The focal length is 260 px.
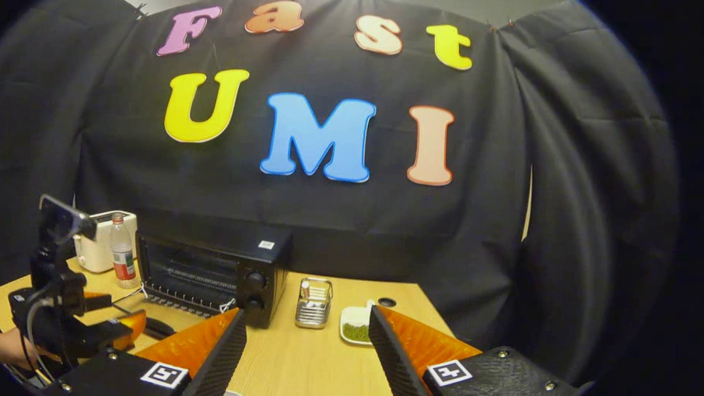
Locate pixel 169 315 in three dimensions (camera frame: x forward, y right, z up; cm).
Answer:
(36.0, -36.8, -28.1)

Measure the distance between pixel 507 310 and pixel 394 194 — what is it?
0.671 m

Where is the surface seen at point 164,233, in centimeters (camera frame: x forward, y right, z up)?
(41.2, -39.0, -8.4)

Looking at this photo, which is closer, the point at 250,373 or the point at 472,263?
the point at 250,373

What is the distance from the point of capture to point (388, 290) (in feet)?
2.320

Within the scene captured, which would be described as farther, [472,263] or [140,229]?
[472,263]

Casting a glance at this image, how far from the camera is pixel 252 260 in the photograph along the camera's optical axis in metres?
0.411

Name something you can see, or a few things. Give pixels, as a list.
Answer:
- wall cloth (544, 194)

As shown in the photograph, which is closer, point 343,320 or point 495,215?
point 343,320

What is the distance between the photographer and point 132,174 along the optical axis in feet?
2.229

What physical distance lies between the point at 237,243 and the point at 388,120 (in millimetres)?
602

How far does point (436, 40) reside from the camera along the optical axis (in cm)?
77.4

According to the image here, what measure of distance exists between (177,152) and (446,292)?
110.0cm

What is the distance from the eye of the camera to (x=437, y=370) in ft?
0.221

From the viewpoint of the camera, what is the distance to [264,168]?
73.2cm

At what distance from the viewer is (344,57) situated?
739 millimetres

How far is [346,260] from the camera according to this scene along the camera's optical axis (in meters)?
0.768

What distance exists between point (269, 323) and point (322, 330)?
0.375 ft
